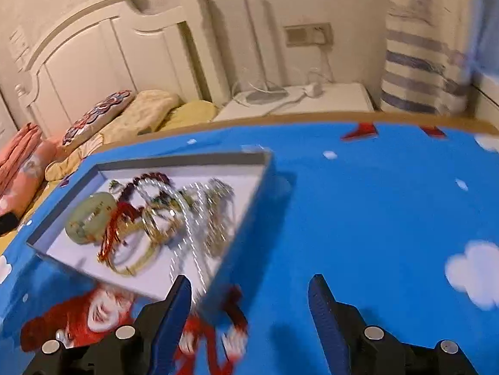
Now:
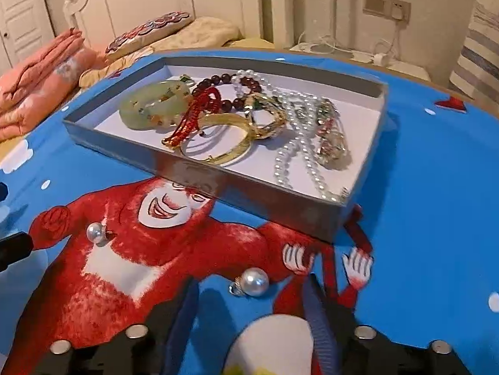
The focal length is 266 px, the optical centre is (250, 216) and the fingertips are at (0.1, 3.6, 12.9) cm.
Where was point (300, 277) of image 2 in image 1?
[190, 359]
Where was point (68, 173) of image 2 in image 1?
[39, 287]
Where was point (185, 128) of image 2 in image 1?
[106, 247]
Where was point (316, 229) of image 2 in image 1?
[200, 316]
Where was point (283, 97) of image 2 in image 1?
[181, 195]
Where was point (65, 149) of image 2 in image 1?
[33, 263]
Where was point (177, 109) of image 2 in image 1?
[104, 224]
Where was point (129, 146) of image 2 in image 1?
[70, 269]
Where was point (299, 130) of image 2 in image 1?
[191, 225]
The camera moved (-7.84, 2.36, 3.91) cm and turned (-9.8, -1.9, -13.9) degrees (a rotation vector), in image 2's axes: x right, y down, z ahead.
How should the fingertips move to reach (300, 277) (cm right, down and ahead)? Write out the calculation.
Same point in image 1: (190, 359)
Lens distortion: too large to triangulate
Depth by eye: about 13.3 cm
Right of the camera = (x - centre x) * depth / focal length = (300 - 250) * 13.3 / 266 = 2.5 cm
Down from the camera = (y - centre y) * depth / focal length = (277 - 216) * 13.3 / 266 = 3.1 cm
Offset = (right, down, depth) - fingertips = (2.5, 3.1, 13.3) - (0.1, 3.6, 12.9) = (2.4, -0.5, 0.4) cm
Is that point where the fingertips would close? maybe
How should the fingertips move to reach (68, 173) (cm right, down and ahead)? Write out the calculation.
Same point in image 1: (39, 287)
Lens distortion: too large to triangulate
Depth by eye: about 21.2 cm
Right of the camera: about -17.8 cm
Down from the camera: about -4.3 cm
Offset = (right, down, depth) - fingertips = (-17.8, -4.3, 21.2) - (0.1, 3.6, 12.9) = (-17.9, -7.9, 8.3) cm
Is that point where the fingertips would close? no
